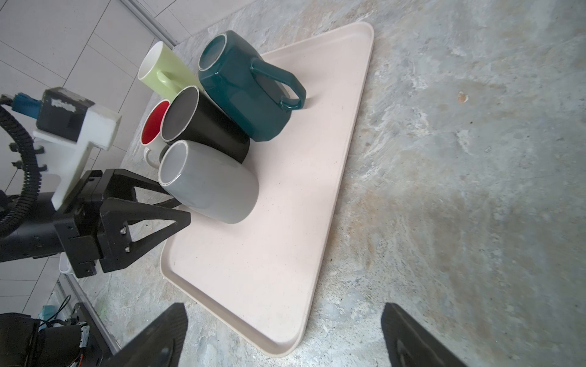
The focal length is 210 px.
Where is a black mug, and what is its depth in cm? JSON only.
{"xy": [194, 121], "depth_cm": 25.8}
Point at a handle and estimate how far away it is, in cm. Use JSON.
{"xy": [261, 68], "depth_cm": 23.7}
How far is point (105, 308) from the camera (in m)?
0.42
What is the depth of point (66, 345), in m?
0.36
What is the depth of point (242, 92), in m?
0.25
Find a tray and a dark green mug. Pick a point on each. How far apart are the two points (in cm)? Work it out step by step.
Tray: pixel (247, 266), depth: about 26.2 cm
Dark green mug: pixel (239, 79), depth: about 23.8 cm
Offset across the image: about 21.0 cm
Depth offset = 26.2 - 23.8 = 2.4 cm
Straight-line distance = sqrt(offset across the image^2 + depth offset^2) = sqrt(21.0^2 + 2.4^2) = 21.1 cm
